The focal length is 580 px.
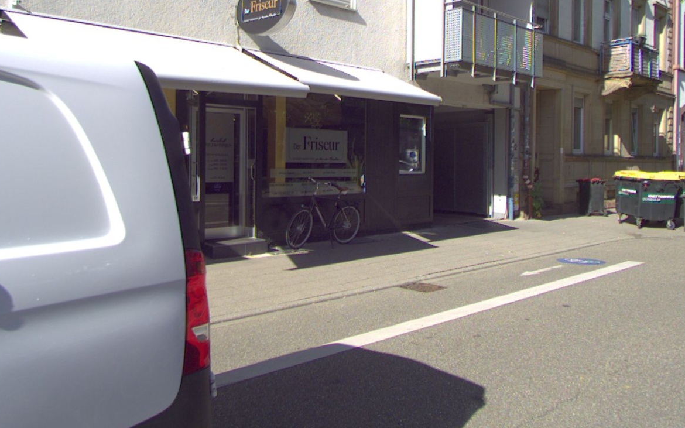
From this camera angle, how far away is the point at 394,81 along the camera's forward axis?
10.1 m

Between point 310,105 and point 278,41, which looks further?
point 310,105

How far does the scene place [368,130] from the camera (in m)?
11.4

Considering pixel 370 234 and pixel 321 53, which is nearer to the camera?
pixel 321 53

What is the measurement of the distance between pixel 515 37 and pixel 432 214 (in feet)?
16.3

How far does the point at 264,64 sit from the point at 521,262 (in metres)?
5.19

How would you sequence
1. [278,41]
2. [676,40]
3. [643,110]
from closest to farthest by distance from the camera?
[278,41]
[643,110]
[676,40]

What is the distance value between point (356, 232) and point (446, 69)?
358 centimetres

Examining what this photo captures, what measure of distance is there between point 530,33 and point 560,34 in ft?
14.3

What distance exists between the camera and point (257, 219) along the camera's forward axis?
958 centimetres

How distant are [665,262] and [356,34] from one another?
6319mm

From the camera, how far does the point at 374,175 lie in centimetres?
1153

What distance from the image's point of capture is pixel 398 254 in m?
9.75

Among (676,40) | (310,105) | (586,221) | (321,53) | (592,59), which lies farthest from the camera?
(676,40)

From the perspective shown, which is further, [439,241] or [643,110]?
[643,110]

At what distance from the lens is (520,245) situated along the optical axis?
1137 centimetres

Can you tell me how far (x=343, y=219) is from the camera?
10490 mm

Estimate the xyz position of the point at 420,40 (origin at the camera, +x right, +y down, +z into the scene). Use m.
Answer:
(1.60, -3.41, 11.82)

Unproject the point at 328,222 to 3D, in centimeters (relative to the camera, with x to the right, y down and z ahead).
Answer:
(-26, 14, 1017)

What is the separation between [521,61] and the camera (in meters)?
12.7

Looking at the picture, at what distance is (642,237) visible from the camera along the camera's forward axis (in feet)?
43.7

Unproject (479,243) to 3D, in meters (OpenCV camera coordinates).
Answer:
(2.53, 0.52, 11.25)

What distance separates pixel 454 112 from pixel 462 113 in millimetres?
263
